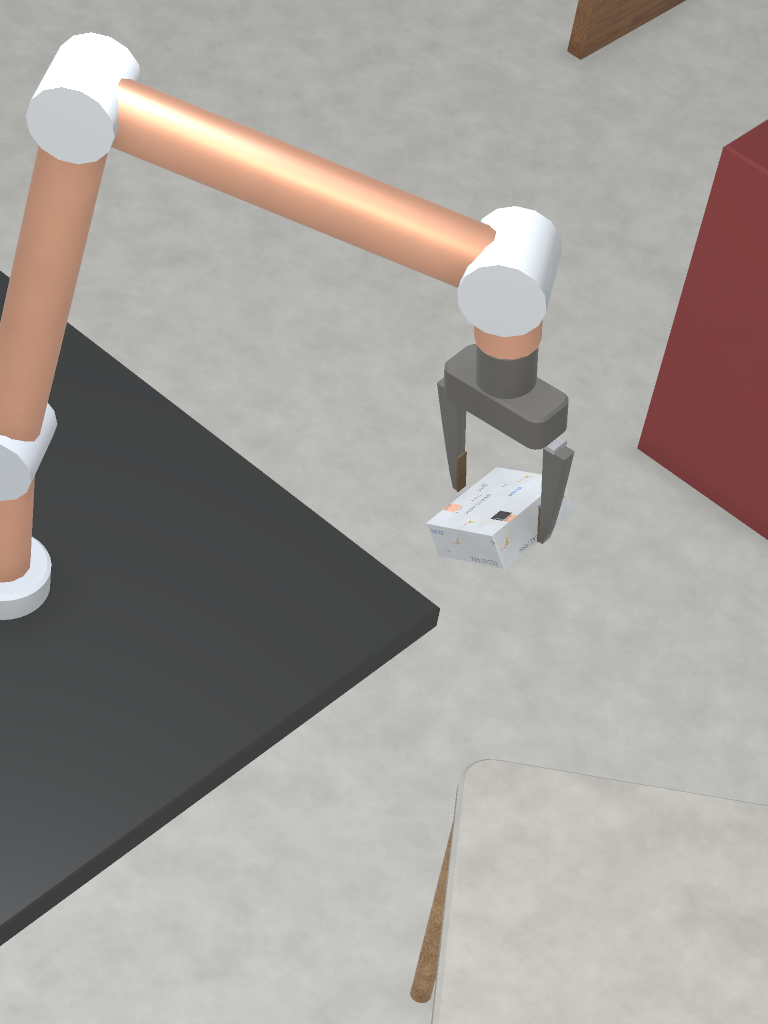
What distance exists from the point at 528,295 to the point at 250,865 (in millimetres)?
1560

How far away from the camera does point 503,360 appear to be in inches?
81.47

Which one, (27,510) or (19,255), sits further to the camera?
(27,510)

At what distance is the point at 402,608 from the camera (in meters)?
2.489

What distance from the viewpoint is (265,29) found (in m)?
4.748

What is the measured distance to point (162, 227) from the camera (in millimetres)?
4299

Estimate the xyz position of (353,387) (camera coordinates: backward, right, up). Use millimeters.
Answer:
(-4081, -49, 201)

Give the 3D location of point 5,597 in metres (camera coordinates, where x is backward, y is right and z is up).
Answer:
(-2.384, -0.358, -0.081)

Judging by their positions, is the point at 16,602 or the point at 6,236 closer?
the point at 16,602

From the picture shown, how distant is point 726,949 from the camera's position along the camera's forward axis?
2.825 meters

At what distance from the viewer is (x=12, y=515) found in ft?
7.653

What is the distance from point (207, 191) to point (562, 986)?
79.21 inches

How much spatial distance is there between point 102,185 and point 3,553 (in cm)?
208.4

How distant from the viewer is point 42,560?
2421mm

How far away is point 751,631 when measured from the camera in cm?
381.7

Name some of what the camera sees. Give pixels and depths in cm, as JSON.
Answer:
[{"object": "box", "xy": [494, 519], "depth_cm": 219.5}]

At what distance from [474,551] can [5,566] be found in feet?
1.544

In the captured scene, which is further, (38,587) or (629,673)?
(629,673)
